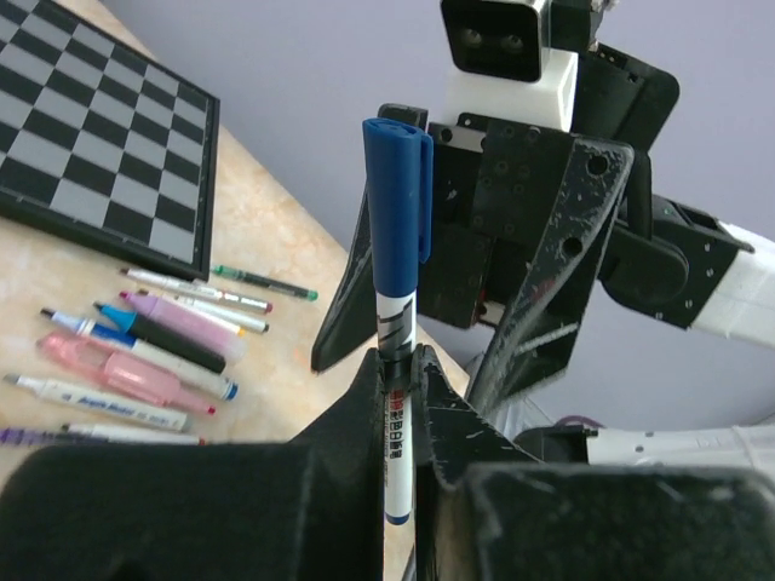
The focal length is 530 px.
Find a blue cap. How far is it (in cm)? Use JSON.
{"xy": [396, 142], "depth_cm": 10.4}
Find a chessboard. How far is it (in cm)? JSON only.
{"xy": [42, 126], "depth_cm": 41.7}
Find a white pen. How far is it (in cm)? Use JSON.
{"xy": [61, 392], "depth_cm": 31.2}
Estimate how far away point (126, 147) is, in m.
0.470
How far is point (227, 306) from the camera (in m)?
0.462
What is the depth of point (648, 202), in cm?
27.4
